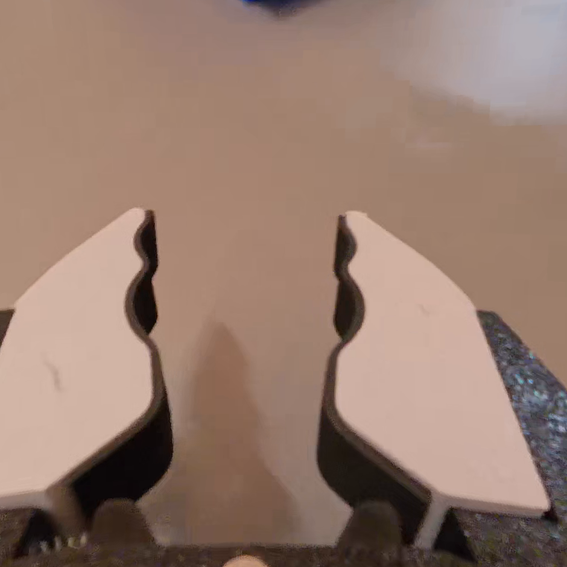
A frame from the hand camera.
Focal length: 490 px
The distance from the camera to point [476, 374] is 82 millimeters.
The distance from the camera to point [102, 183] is 225 millimeters.
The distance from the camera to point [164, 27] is 292 millimeters.
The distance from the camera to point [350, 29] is 312 millimeters.
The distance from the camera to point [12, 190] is 217 millimeters.
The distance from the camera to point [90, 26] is 284 millimeters.
